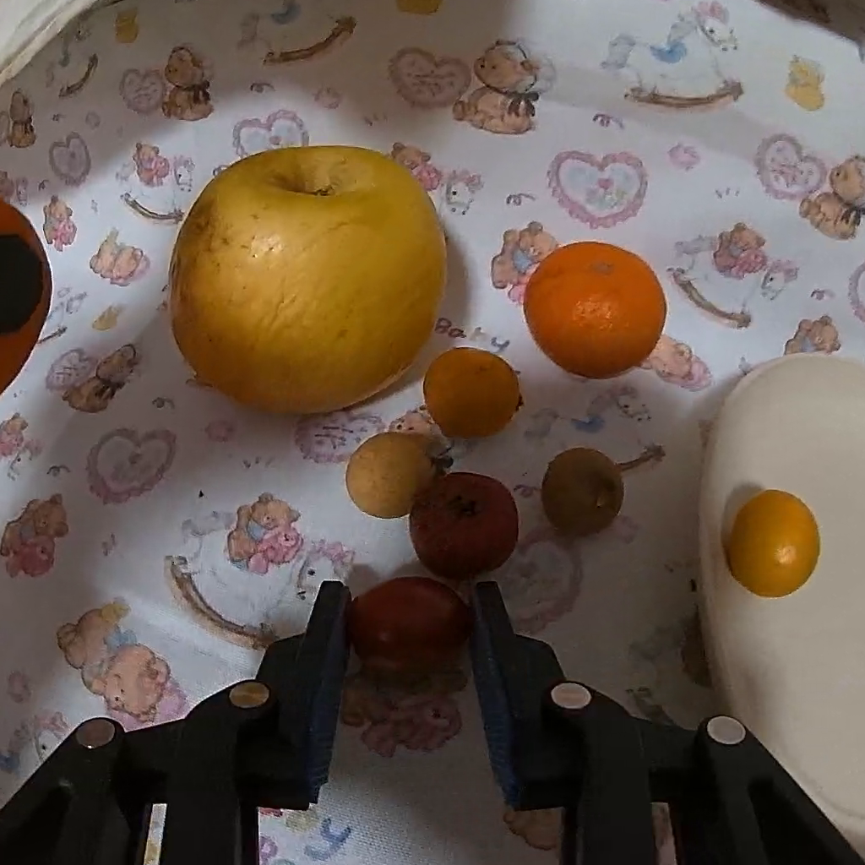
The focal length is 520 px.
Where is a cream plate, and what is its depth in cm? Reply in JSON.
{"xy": [852, 424], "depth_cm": 14.6}
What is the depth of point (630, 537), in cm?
14.3
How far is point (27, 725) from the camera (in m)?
0.107
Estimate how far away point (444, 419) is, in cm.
15.3
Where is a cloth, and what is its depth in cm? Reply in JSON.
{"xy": [26, 565], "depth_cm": 13.7}
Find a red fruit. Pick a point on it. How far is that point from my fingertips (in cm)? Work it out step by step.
Where the fingertips would meet: at (413, 605), depth ≈ 12.9 cm
Red fruit: at (462, 519), depth ≈ 12.4 cm
Forward = object depth − fingertip depth = 12.4 − 12.9 = -0.5 cm
Right of the fingertips ≈ 1.2 cm
Down from the fingertips ≈ -2.3 cm
Total distance = √(forward² + right² + down²) = √((-0.5)² + 1.2² + (-2.3)²) = 2.6 cm
